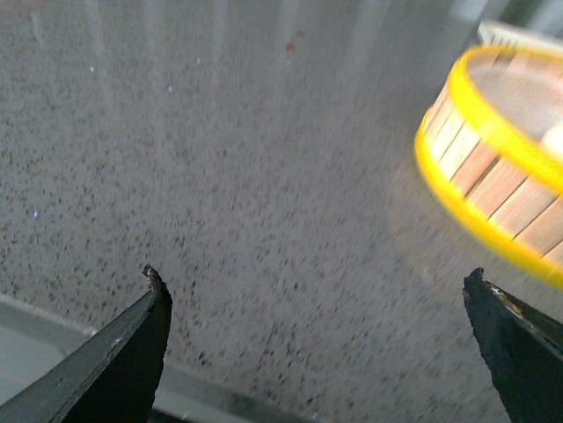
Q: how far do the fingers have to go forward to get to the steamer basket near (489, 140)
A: Approximately 13.7 cm.
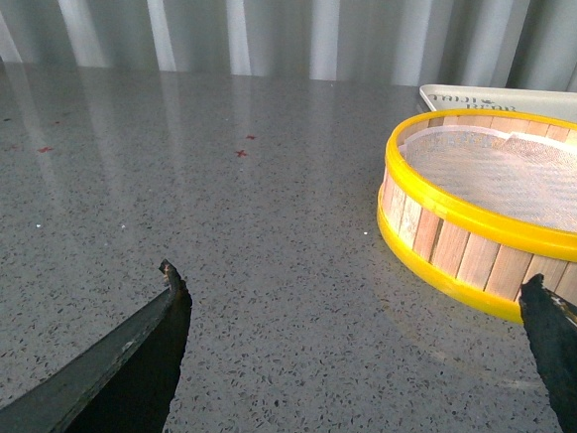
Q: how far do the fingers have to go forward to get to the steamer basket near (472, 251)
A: Approximately 11.7 cm.
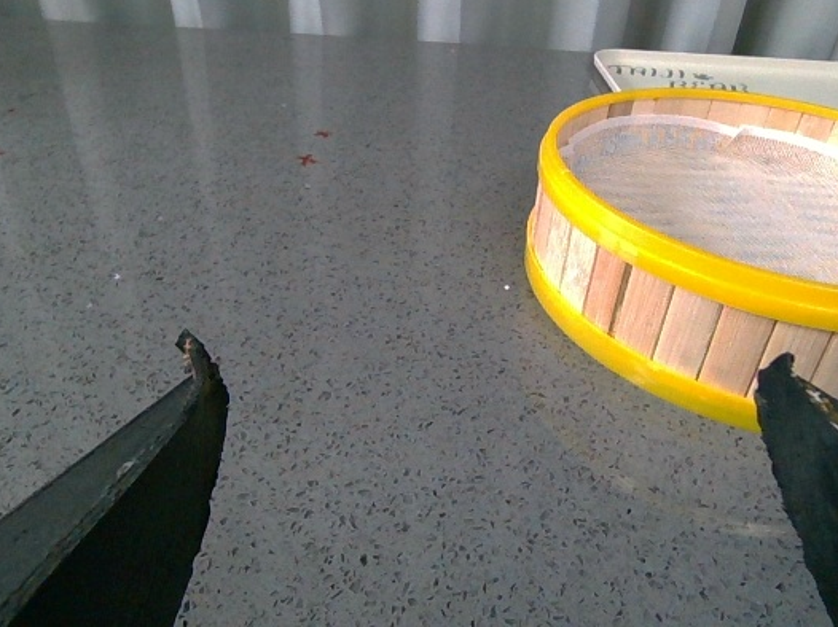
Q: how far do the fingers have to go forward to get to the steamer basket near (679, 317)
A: Approximately 11.7 cm.
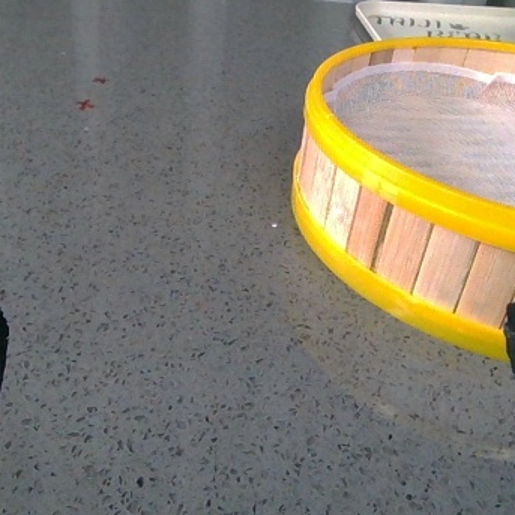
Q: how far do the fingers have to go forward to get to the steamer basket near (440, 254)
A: Approximately 11.6 cm.
